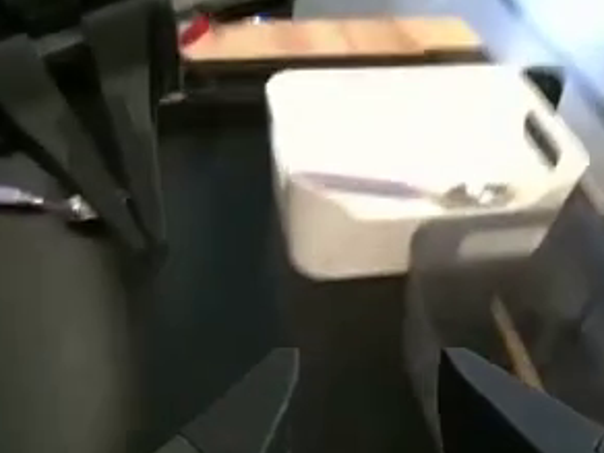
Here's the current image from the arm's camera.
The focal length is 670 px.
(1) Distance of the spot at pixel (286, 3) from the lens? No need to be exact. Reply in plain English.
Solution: From where the picture was taken, the spot at pixel (286, 3) is about 252 mm away.
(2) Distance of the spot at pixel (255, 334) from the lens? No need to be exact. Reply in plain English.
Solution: From where the picture was taken, the spot at pixel (255, 334) is about 414 mm away.
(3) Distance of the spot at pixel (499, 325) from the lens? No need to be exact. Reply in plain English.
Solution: From where the picture was taken, the spot at pixel (499, 325) is about 422 mm away.
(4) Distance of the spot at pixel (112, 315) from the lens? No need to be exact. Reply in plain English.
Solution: From where the picture was taken, the spot at pixel (112, 315) is about 419 mm away.
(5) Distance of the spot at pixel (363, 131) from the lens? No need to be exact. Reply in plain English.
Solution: From where the picture was taken, the spot at pixel (363, 131) is about 523 mm away.
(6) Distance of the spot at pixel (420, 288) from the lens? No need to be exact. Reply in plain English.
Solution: From where the picture was taken, the spot at pixel (420, 288) is about 398 mm away.
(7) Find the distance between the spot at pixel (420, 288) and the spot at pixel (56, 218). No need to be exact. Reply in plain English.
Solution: The distance from the spot at pixel (420, 288) to the spot at pixel (56, 218) is 265 mm.
